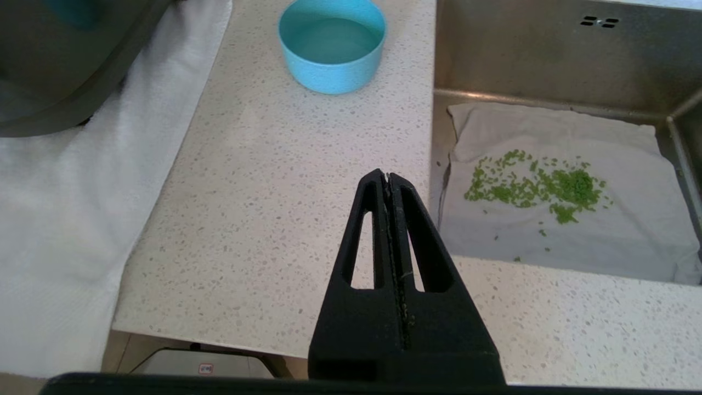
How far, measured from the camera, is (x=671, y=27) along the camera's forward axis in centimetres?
50.5

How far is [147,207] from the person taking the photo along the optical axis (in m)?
0.319

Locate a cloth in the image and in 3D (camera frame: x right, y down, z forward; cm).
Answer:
[603,235], at (39.0, 5.5, 54.2)

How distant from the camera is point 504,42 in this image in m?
0.554

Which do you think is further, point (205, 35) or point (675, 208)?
point (675, 208)

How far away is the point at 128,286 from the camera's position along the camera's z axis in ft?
0.975

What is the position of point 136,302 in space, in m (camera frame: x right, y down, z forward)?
(-0.180, 0.085, 0.292)

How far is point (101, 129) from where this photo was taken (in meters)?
0.357

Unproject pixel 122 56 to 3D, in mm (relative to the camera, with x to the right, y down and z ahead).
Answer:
(-210, -131, 319)

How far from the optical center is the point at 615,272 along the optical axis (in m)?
0.521

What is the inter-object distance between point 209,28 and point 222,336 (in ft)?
1.143

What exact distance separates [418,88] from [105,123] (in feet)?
1.080

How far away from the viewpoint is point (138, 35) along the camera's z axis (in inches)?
13.14

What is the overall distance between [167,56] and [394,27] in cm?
26.7

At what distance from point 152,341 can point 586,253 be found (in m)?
0.572

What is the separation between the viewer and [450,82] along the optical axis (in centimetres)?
63.7

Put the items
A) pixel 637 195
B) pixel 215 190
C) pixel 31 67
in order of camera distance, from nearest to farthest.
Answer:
pixel 31 67, pixel 215 190, pixel 637 195

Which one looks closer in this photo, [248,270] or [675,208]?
[248,270]
